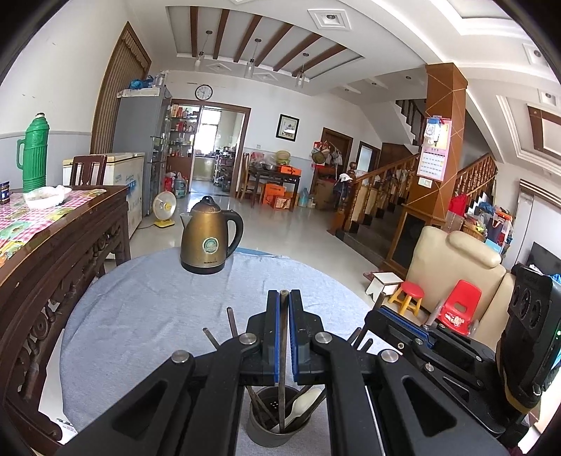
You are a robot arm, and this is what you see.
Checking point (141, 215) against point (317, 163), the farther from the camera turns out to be point (317, 163).
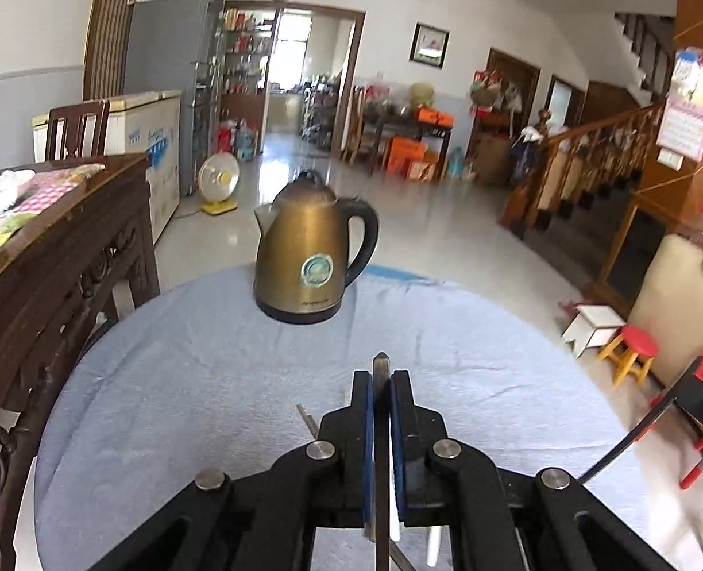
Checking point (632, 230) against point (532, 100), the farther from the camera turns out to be point (532, 100).
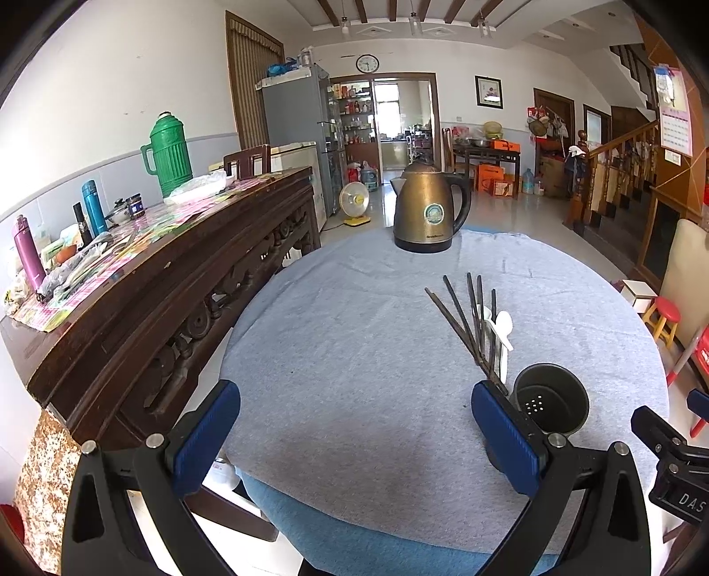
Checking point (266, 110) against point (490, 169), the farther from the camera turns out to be point (490, 169).
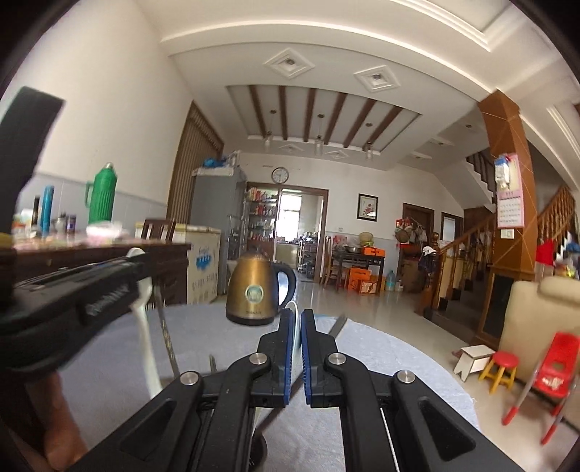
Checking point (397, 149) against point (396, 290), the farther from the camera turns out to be point (396, 290).
